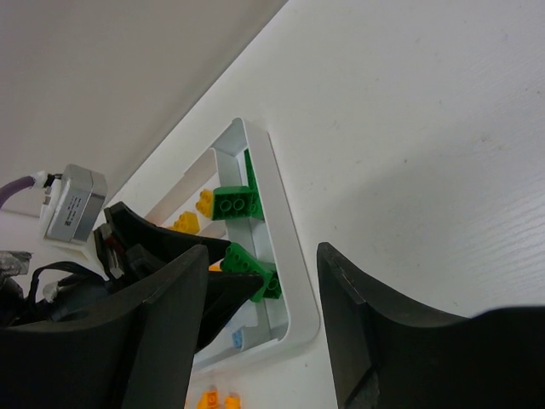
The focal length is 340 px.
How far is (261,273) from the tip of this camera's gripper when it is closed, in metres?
0.179

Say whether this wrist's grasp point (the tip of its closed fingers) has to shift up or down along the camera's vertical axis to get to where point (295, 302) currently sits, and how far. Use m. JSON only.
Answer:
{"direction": "down", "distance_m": 0.064}

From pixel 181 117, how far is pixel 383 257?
52.6cm

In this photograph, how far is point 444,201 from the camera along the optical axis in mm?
255

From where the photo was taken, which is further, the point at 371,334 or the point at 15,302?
the point at 15,302

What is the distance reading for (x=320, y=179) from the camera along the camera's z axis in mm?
349

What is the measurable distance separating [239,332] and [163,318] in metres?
0.291

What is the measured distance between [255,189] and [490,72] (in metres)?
0.245

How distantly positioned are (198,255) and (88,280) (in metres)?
0.144

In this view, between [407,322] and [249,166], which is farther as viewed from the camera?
[249,166]

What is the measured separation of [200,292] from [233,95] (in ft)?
1.418

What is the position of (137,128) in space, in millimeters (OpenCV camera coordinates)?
(-272, -157, 667)

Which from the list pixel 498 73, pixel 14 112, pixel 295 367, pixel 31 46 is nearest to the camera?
pixel 498 73

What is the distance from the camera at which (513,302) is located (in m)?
0.210

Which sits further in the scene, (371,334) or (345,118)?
(345,118)

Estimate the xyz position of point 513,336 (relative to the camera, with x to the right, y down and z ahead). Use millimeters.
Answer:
(23, 13, 32)

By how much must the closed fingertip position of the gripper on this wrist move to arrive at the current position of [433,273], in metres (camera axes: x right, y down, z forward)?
(0.123, 0.031, 0.100)

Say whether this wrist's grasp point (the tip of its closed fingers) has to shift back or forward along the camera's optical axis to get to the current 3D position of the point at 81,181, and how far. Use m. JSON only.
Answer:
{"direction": "forward", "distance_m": 0.060}

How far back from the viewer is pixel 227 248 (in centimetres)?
34.2

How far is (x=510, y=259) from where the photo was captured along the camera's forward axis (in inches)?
8.54

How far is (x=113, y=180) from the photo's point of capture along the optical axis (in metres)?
0.790

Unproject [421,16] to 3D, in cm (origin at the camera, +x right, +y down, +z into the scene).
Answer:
(13.7, -17.6, 30.8)

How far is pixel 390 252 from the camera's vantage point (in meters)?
0.276

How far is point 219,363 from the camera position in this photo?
32.7 cm

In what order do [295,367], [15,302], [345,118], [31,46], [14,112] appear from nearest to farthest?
[15,302]
[295,367]
[345,118]
[31,46]
[14,112]

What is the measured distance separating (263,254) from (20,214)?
80.8cm

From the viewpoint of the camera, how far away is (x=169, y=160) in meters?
0.623
